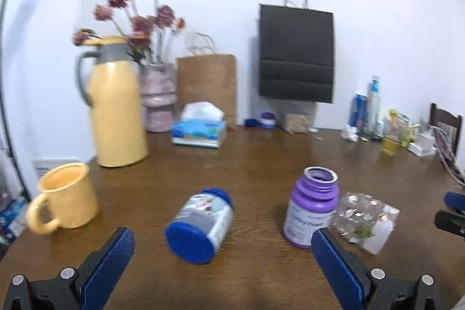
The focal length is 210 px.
Which would a vertical shutter slit moving right-to-left across the frame expose last, the blue-lidded bottle @ (196, 234) or the purple jar?
Answer: The blue-lidded bottle
Scanning the image like a line of English text, which would you come to first, the purple jar or the blue-lidded bottle @ (196, 234)?
Answer: The blue-lidded bottle
After a top-bottom mirror of this image, would the yellow mug sit in the right or left half?
Answer: Left
If a curtain were drawn across the photo starting from the right edge, would the yellow mug be hidden before the centre is?
Answer: No
